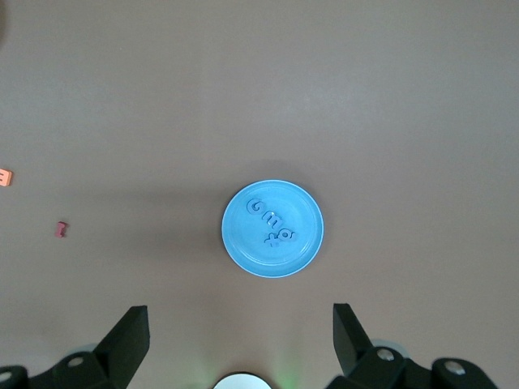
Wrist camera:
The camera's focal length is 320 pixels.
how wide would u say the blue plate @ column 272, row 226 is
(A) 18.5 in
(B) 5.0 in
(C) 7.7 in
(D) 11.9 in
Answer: C
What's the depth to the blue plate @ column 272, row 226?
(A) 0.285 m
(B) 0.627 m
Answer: B
